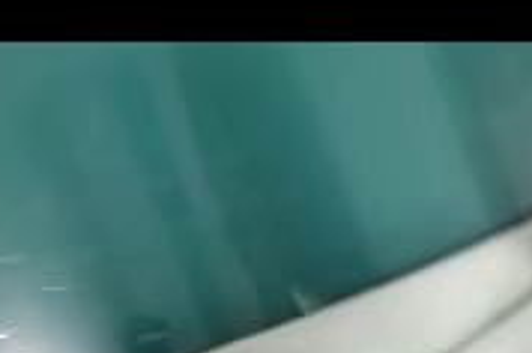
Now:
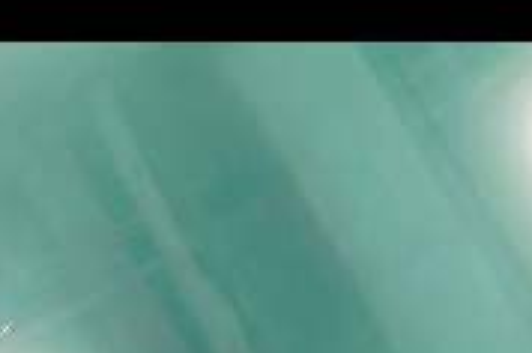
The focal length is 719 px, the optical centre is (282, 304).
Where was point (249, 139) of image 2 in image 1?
[456, 173]
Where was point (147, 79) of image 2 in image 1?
[358, 84]
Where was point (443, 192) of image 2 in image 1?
out of view
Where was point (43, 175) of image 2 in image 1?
[228, 171]
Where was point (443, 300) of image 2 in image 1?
out of view
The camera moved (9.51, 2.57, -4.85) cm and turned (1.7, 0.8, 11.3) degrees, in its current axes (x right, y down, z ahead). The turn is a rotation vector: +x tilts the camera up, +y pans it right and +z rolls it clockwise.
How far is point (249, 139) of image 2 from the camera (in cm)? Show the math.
Match in image 1: (456, 173)
Lens distortion: small
Corrected for the turn = (456, 173) rotated by (-1.7, -0.8, -11.3) degrees = (418, 165)
Shift in x = 418 - 249 = 169 px
Pixels from centre = 418 - 282 = 136 px
Depth = (focal length * move right - pixels from centre * move ahead) / shift = (719 * 9.51 - 136 * (-4.85)) / 169 = (6837.69 - (-659.6)) / 169 = 7497.29 / 169 = 44.4 cm
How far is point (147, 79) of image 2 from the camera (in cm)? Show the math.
Match in image 1: (358, 84)
Lens distortion: small
Corrected for the turn = (358, 84) rotated by (-1.7, -0.8, -11.3) degrees = (305, 98)
Shift in x = 305 - 147 = 158 px
Pixels from centre = 305 - 282 = 23 px
Depth = (focal length * move right - pixels from centre * move ahead) / shift = (719 * 9.51 - 23 * (-4.85)) / 158 = (6837.69 - (-111.55)) / 158 = 6949.24 / 158 = 44.0 cm
